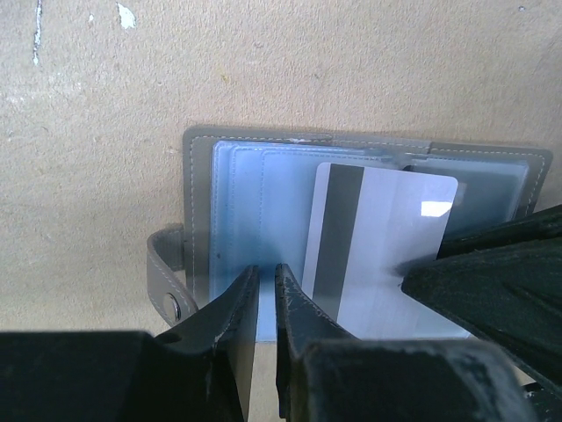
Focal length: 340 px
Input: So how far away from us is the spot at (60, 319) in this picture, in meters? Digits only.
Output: 0.149
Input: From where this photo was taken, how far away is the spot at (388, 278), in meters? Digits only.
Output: 0.151
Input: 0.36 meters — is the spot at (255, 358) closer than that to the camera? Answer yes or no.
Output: Yes
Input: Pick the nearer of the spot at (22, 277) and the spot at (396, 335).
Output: spot at (22, 277)
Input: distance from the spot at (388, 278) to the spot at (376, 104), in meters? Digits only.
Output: 0.075
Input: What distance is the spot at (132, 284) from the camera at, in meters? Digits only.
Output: 0.149
